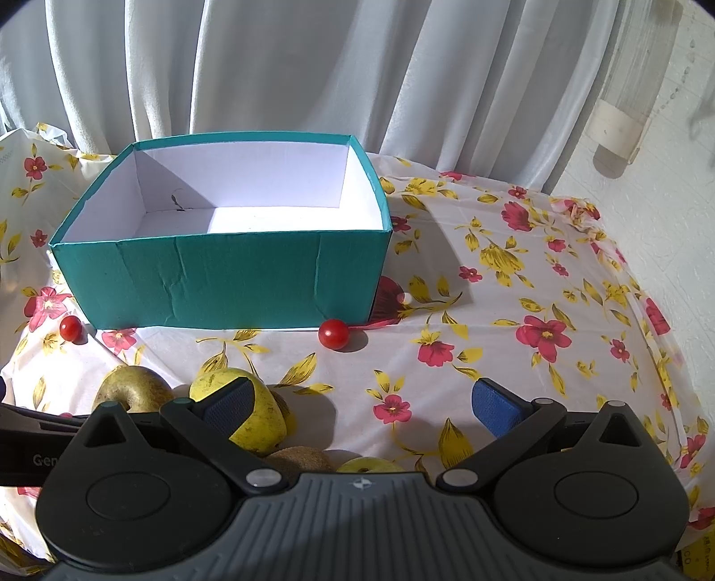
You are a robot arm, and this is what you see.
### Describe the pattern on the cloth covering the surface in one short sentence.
The cloth is pale with red and pink flowers and yellow leaves.

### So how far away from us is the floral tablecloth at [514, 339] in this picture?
About 337 mm

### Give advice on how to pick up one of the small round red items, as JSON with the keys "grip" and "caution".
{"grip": "Close the fingers gently around its sides", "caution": "Avoid squeezing hard, as it may crush or roll away"}

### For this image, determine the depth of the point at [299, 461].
About 192 mm

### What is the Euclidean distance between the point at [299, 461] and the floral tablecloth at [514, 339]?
About 259 mm

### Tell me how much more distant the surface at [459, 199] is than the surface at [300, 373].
About 248 mm

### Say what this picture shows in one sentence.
A black gripper reaches over a flowery cloth holding an open teal box with a white inside, some round fruit-like items and two small red round items, with a pale curtain behind.

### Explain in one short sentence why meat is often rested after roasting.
Resting lets the juices settle back through the meat so fewer run out when it is cut.

